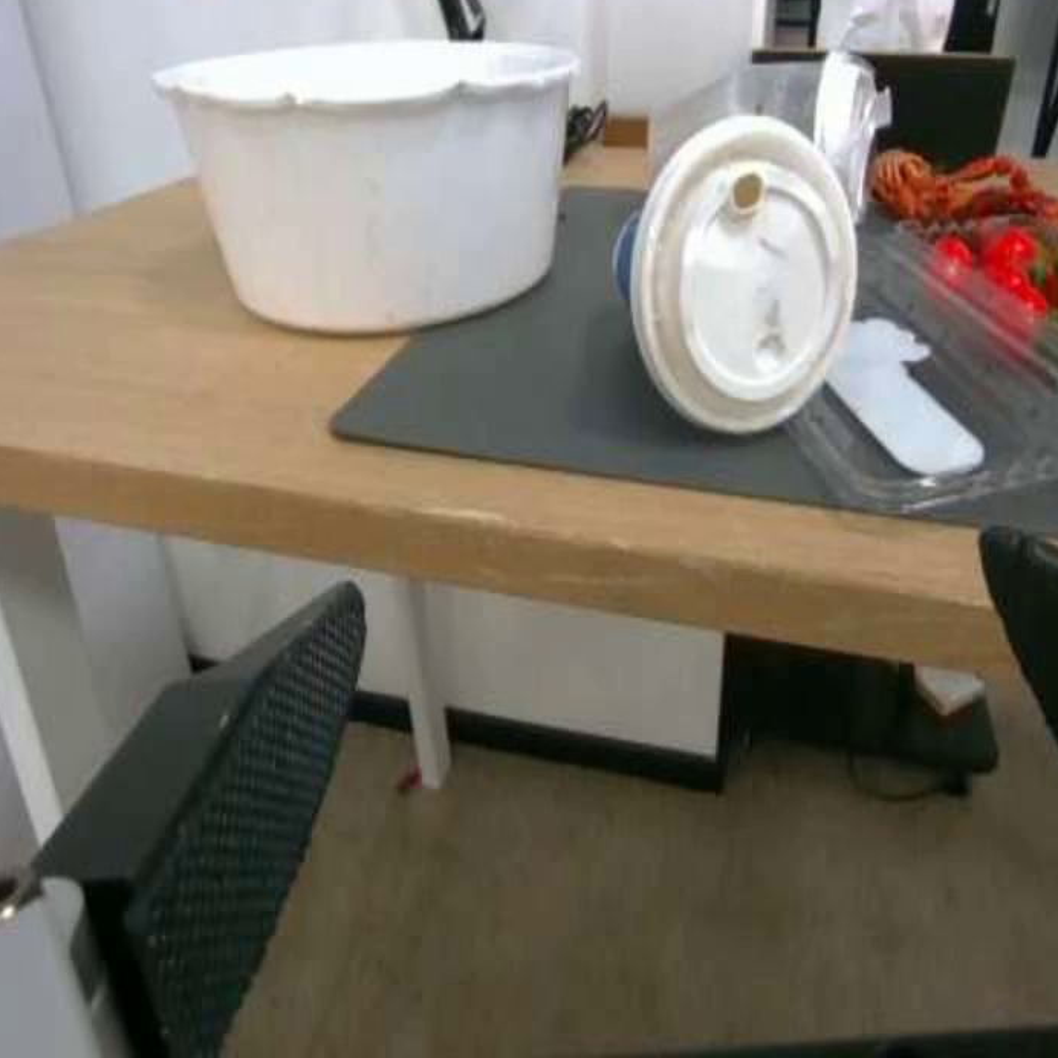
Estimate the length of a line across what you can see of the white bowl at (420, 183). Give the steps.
True span ≈ 18.2 cm
Endpoints: (205, 197), (559, 175)
Span in pixels = √((559 - 205)² + (197 - 175)²) = 355 px
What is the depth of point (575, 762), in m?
1.167
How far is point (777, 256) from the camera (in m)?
0.272
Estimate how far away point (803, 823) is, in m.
1.097
